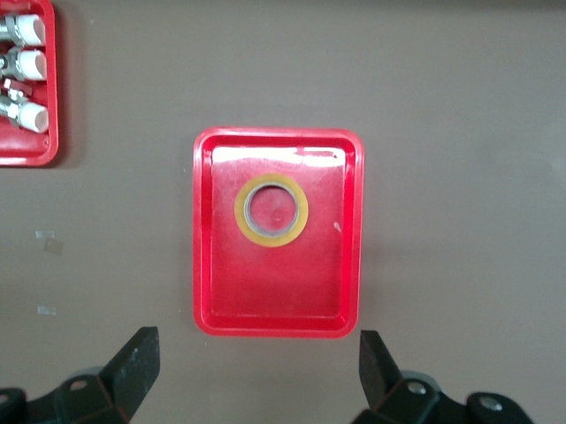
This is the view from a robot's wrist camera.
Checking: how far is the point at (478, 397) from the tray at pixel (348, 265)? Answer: approximately 45.8 cm
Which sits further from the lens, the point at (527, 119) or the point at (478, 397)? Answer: the point at (527, 119)
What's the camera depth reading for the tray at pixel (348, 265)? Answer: approximately 55.6 cm
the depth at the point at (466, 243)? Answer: approximately 56.8 cm
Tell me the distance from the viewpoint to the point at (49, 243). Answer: approximately 57.3 cm
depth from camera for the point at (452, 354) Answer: approximately 58.2 cm
